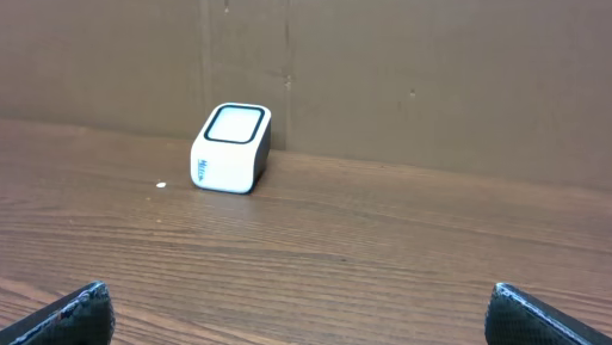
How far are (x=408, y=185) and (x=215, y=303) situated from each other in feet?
1.081

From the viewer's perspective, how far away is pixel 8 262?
37.8 cm

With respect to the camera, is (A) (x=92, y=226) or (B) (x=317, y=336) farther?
(A) (x=92, y=226)

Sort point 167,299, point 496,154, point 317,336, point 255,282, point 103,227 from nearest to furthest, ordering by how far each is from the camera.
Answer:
point 317,336, point 167,299, point 255,282, point 103,227, point 496,154

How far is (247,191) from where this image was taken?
20.67 inches

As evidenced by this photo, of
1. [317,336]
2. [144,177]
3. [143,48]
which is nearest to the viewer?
[317,336]

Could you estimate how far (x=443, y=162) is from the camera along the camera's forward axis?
0.611 metres

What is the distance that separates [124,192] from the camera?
51.1cm

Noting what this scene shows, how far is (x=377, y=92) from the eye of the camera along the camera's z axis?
1.934 ft

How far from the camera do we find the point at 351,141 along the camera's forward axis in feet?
2.072

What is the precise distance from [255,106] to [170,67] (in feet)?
0.637

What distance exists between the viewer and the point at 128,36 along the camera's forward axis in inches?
25.33

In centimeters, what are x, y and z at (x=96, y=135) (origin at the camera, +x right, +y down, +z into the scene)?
(-38.4, -6.8, 69.5)

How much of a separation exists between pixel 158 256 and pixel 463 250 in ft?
1.075

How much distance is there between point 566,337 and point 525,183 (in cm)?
58.7

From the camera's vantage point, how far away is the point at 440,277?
0.389m

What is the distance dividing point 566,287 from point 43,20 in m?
0.866

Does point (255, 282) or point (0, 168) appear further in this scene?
point (0, 168)

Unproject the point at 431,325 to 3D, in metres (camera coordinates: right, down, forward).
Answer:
(0.106, 0.130, 0.333)

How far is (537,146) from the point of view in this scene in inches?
22.43

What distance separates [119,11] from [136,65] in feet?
0.294

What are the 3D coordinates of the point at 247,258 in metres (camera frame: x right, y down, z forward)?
(-0.061, 0.089, 0.402)

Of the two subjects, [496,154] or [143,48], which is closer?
[496,154]
